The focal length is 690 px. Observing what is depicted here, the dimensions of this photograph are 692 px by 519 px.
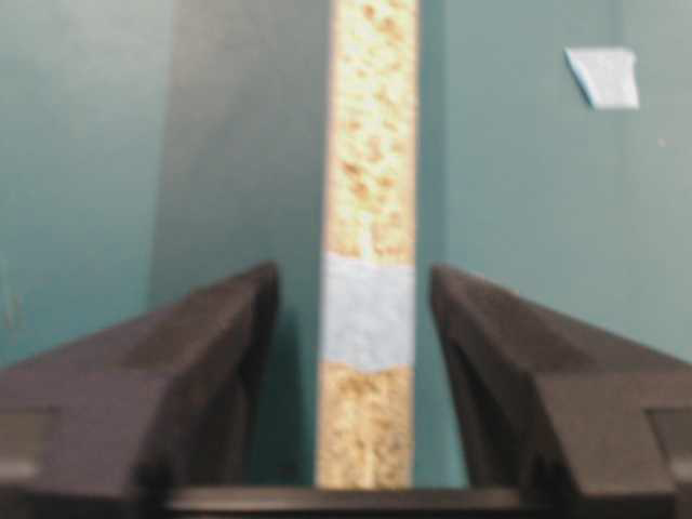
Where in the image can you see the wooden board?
(370, 162)

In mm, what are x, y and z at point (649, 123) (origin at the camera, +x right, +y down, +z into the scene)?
(99, -41, 215)

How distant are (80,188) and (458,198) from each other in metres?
0.109

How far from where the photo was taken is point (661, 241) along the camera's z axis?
208 mm

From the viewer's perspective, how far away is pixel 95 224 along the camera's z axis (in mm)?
190

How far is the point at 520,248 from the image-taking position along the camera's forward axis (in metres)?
0.205

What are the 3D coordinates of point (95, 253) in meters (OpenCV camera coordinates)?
(-0.065, 0.000, 0.187)

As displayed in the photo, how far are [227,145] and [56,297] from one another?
0.063 metres

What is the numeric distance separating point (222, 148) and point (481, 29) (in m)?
0.091

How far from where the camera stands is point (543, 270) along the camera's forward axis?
203mm

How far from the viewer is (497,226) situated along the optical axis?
0.675 feet

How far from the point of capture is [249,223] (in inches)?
7.66

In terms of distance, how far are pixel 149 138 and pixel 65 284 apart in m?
0.047

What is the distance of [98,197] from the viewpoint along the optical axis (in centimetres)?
19.2

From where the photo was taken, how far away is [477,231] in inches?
8.09
